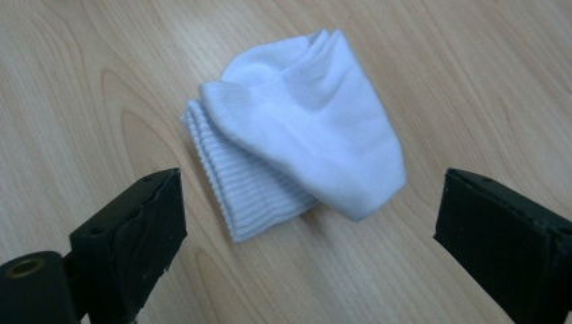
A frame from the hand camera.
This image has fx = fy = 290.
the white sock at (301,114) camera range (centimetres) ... 15.0
